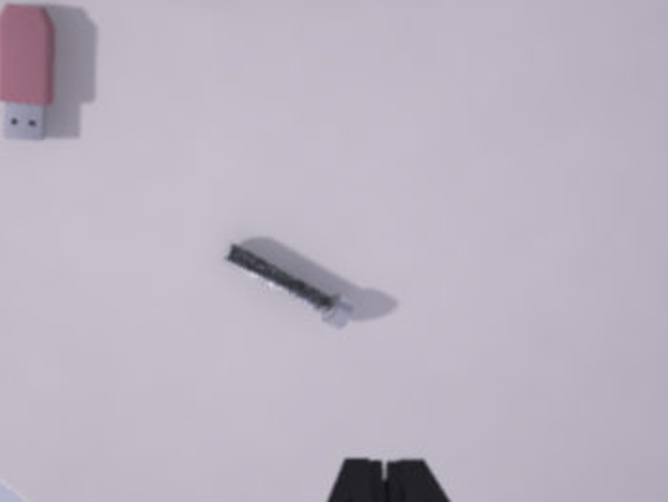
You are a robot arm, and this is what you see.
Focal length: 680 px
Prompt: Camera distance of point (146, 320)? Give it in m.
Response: ~0.256 metres.

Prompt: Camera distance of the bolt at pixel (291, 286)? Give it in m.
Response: ~0.255 metres.

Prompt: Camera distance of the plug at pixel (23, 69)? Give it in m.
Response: ~0.214 metres.

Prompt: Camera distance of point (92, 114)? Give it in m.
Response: ~0.230 metres.

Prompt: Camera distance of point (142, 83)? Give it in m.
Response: ~0.231 metres.

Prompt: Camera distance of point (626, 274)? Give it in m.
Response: ~0.298 metres.

